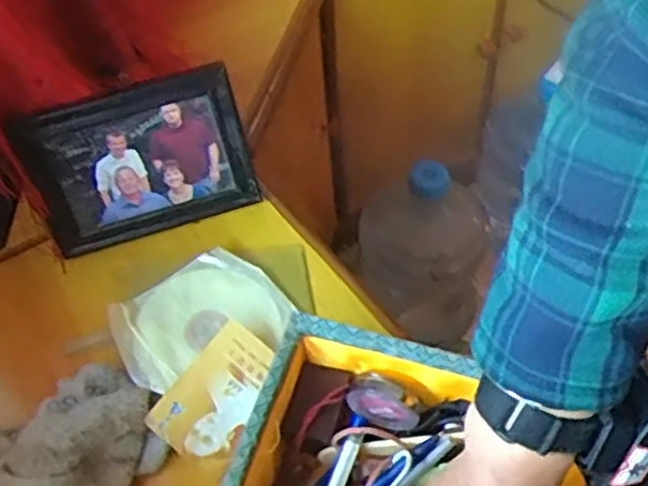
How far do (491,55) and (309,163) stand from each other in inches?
14.25

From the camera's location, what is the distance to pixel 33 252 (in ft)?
2.173

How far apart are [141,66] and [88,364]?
0.355 m

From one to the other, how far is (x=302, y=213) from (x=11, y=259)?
0.612 meters

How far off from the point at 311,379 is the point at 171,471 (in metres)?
0.126

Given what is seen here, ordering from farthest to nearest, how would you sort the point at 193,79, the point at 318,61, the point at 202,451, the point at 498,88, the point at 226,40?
the point at 498,88 → the point at 318,61 → the point at 226,40 → the point at 193,79 → the point at 202,451

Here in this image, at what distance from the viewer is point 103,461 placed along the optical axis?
1.697ft

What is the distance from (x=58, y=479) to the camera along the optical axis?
0.484 metres

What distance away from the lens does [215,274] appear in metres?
0.617

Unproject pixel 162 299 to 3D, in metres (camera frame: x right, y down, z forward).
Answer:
(-0.134, 0.046, 0.604)

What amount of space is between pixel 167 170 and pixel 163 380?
18.8 centimetres

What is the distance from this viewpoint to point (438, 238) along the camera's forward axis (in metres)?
1.131

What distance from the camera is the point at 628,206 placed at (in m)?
0.311

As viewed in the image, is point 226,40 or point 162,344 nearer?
point 162,344

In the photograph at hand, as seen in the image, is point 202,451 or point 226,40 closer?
point 202,451

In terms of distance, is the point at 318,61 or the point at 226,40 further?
the point at 318,61

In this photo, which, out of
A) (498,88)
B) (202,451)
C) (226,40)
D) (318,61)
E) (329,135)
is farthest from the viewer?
(498,88)

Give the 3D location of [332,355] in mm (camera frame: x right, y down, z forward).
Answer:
(6, 78, 506)

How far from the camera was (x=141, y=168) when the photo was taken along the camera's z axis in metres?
0.636

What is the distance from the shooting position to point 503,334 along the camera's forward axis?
0.358 metres

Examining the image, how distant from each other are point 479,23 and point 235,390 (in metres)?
0.828

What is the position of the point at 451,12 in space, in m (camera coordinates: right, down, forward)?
(0.196, -0.355, 1.120)

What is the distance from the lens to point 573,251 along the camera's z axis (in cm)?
32.2
